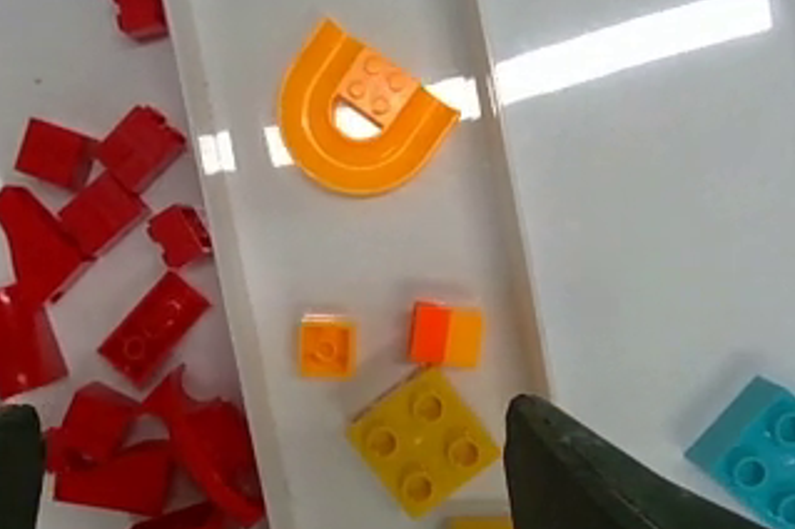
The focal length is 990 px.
**When the cyan lego at 781,460 is dragged toward the photo's centre, which side of it leads, right or left?**
left

**Does dragging the cyan lego at 781,460 leftward take it away from the middle of the image?**
no

